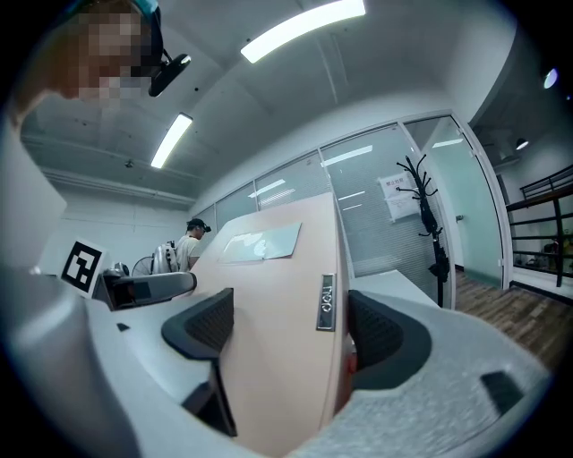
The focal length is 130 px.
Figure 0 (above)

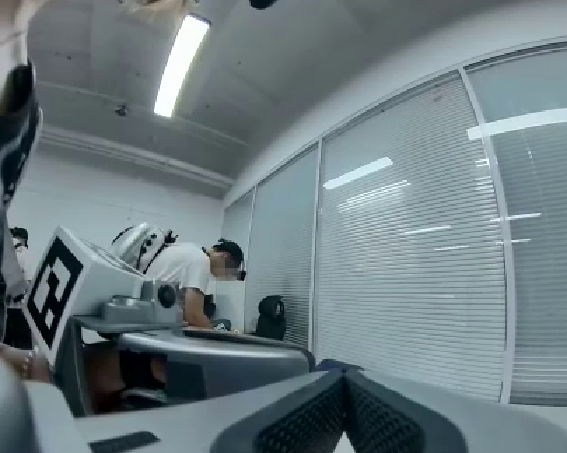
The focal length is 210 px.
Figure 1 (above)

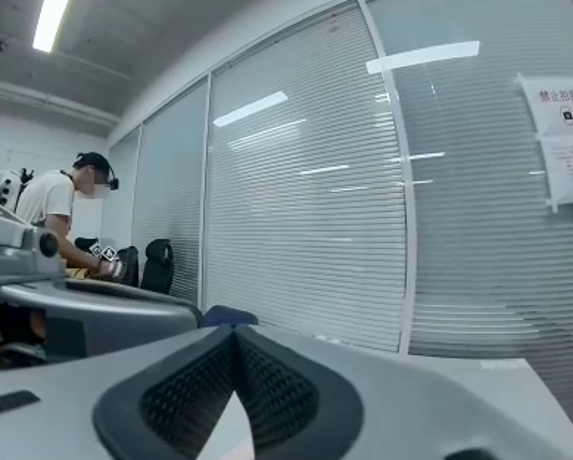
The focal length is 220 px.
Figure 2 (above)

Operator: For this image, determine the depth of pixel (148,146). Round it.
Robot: Approx. 1.7 meters.
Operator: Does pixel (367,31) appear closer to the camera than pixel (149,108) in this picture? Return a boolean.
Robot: True
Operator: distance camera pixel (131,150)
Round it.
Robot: Approx. 1.9 meters.
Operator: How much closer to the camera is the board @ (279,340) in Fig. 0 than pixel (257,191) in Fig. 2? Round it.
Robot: 1.0 meters.
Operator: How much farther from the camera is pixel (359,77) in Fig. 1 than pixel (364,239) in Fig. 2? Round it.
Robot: 0.6 meters.
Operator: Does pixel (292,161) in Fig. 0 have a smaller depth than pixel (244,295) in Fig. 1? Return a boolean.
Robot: True
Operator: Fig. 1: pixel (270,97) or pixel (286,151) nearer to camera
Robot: Pixel (286,151).
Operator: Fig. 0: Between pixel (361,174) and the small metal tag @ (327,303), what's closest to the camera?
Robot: The small metal tag @ (327,303).
